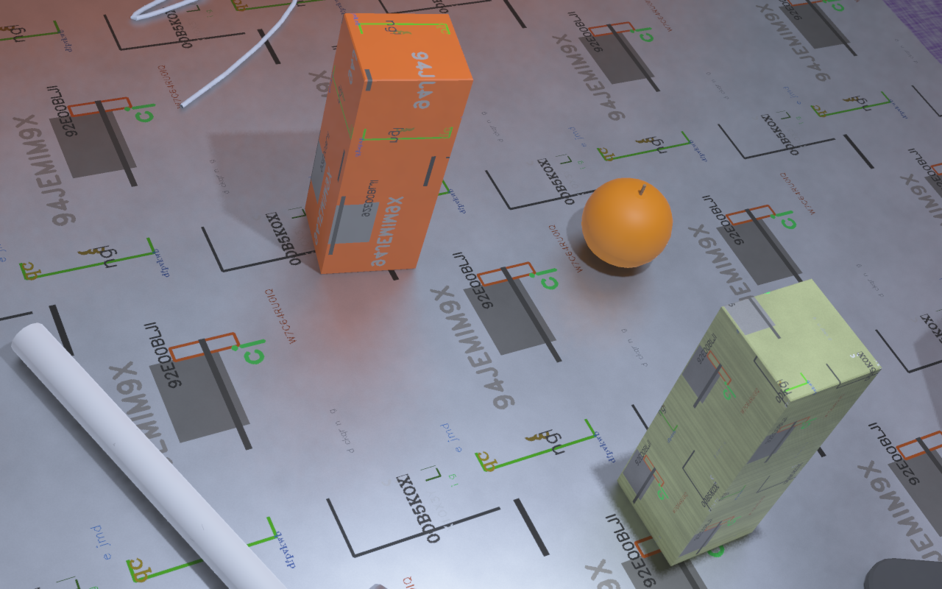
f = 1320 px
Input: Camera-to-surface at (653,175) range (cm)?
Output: roughly 113.2 centimetres
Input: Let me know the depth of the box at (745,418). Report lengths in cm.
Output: roughly 77.8 centimetres
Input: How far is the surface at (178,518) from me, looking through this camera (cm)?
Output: roughly 80.4 centimetres
